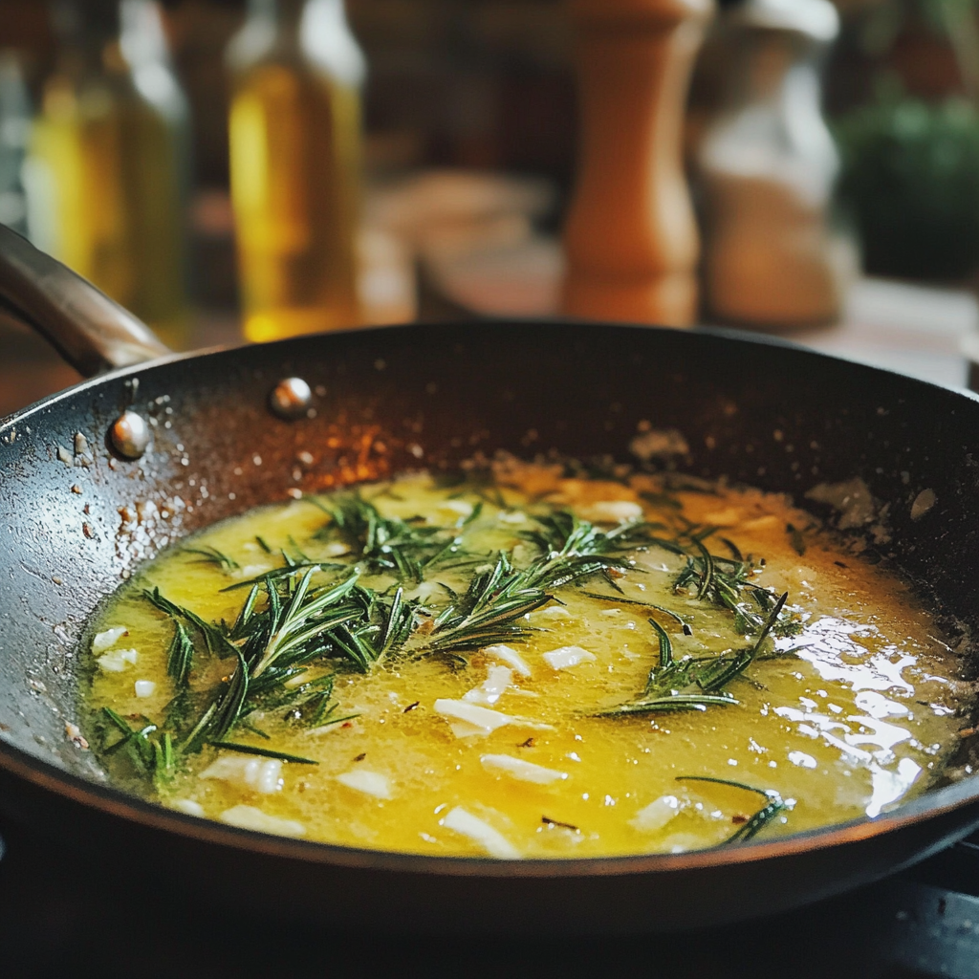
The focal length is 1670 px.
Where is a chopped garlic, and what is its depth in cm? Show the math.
Location: (521, 770)
Opposite edges: (480, 760), (566, 777)
Size in the image = √((566 − 480)² + (777 − 760)²) = 88 px
Physical size ≈ 1.9 cm
Distance from the camera = focal length × physical size ÷ size in the image = 1670 × 1.9 ÷ 88 = 36.1 cm
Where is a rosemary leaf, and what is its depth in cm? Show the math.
Location: (262, 751)
Opposite edges: (207, 742), (318, 763)
Size in the image = √((318 − 207)² + (763 − 742)²) = 113 px
Physical size ≈ 2.5 cm
Distance from the camera = focal length × physical size ÷ size in the image = 1670 × 2.5 ÷ 113 = 36.9 cm
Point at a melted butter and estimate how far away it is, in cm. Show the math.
Location: (598, 766)
Opposite edges: (87, 695), (950, 695)
Size in the image = 950 − 87 = 863 px
Physical size ≈ 20.1 cm
Distance from the camera = focal length × physical size ÷ size in the image = 1670 × 20.1 ÷ 863 = 38.9 cm
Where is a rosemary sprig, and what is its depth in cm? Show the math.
Location: (388, 537)
Opposite edges: (308, 498), (464, 555)
Size in the image = √((464 − 308)² + (555 − 498)²) = 166 px
Physical size ≈ 4.9 cm
Distance from the camera = focal length × physical size ÷ size in the image = 1670 × 4.9 ÷ 166 = 49.3 cm
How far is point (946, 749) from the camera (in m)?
0.382
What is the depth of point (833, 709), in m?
0.393
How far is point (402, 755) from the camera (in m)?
0.374
